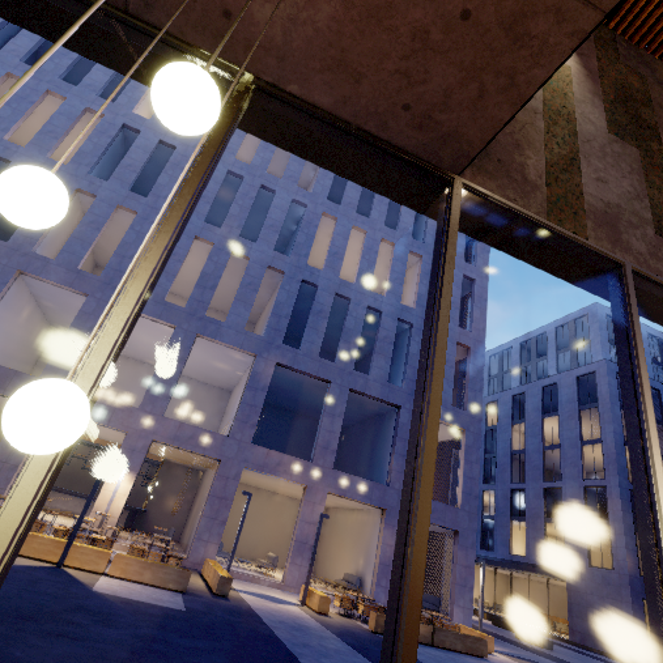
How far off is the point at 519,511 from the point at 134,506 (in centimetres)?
3309

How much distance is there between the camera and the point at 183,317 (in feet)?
64.6

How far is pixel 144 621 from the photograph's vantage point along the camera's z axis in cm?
774

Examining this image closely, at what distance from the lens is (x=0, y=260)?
17.6m

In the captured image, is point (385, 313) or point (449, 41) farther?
point (385, 313)

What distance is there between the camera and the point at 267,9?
2.83 m

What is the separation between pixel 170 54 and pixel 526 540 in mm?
43872

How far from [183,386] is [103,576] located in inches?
642

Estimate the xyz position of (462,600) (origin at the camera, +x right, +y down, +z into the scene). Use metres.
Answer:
(5.92, 12.18, 19.95)

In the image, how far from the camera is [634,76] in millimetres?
6059

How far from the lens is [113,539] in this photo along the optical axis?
1329 cm

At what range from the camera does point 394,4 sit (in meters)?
2.65

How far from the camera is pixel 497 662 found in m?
14.2

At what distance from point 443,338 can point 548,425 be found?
44.7 metres

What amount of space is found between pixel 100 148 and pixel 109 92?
28.4ft

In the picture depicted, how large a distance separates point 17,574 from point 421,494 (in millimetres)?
9827

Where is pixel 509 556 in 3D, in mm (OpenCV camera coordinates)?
(15777, 19874, 38866)

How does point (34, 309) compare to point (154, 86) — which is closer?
point (154, 86)

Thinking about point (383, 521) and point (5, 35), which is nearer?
point (383, 521)

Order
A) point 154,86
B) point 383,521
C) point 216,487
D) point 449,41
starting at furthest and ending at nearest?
point 383,521
point 216,487
point 449,41
point 154,86

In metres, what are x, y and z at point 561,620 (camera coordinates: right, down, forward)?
(19.33, 24.19, 37.20)

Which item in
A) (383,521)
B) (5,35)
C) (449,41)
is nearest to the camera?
(449,41)

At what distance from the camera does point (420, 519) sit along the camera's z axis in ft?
8.24
